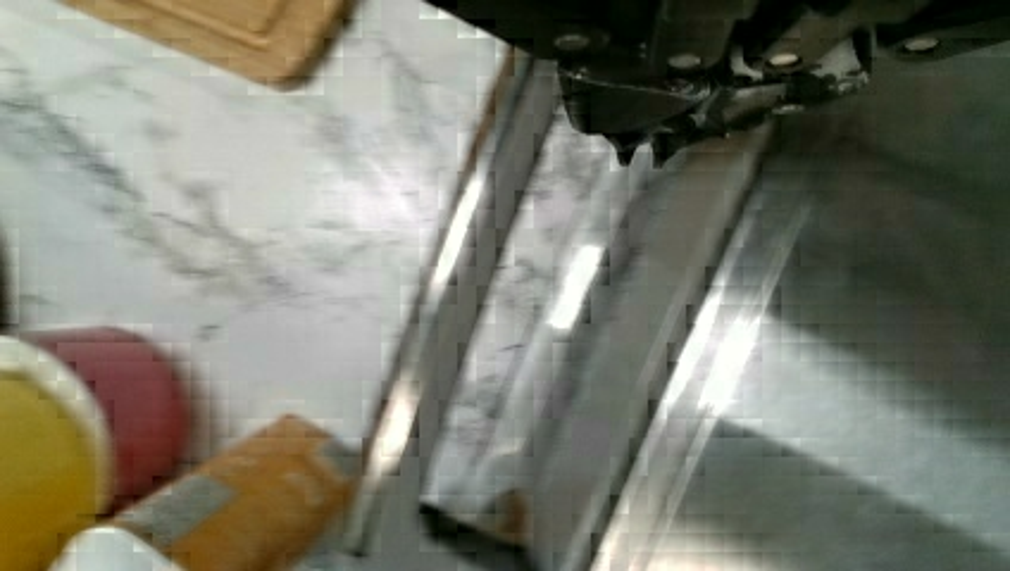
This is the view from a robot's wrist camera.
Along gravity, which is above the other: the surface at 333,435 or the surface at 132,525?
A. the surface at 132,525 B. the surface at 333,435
A
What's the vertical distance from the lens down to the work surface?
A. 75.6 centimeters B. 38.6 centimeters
B
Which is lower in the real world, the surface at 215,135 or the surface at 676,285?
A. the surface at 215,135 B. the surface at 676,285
A
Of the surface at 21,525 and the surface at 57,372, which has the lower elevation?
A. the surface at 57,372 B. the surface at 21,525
A
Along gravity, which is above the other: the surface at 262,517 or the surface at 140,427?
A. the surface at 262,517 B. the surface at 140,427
A
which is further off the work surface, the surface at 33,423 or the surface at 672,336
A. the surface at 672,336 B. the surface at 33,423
A
